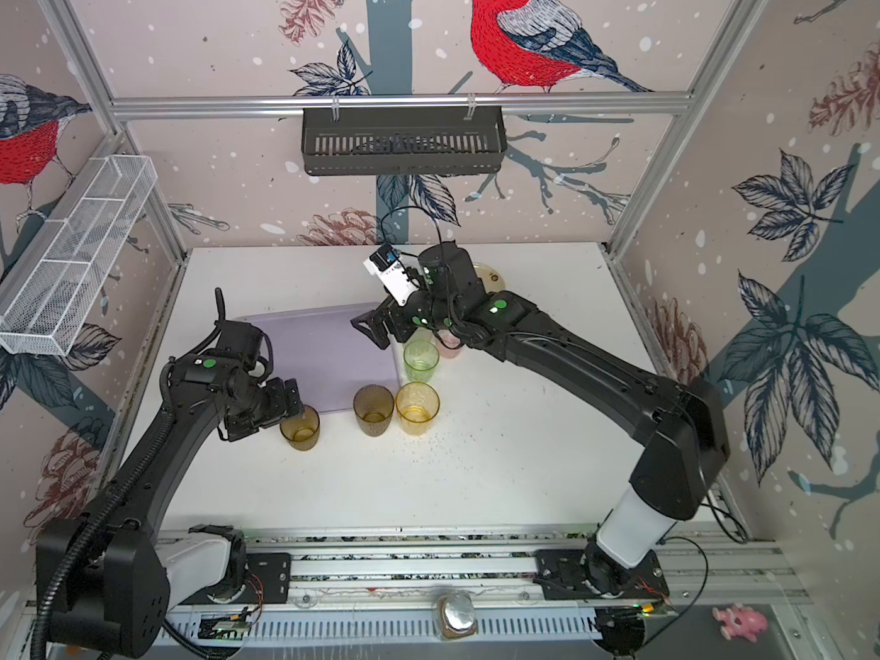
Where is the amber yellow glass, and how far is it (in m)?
(417, 404), 0.929 m
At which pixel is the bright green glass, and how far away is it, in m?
(420, 358), 0.989 m
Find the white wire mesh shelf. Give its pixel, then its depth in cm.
(73, 253), 79.7 cm
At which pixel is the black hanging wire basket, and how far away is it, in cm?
(401, 143), 105.9 cm
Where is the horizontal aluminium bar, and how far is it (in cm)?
(303, 106), 92.6 cm
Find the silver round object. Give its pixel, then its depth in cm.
(454, 618), 62.3 cm
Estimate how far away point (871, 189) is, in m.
0.600
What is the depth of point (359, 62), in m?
0.911
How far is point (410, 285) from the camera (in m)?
0.698
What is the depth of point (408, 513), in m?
0.812
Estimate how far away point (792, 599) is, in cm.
73.1
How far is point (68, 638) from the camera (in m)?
0.402
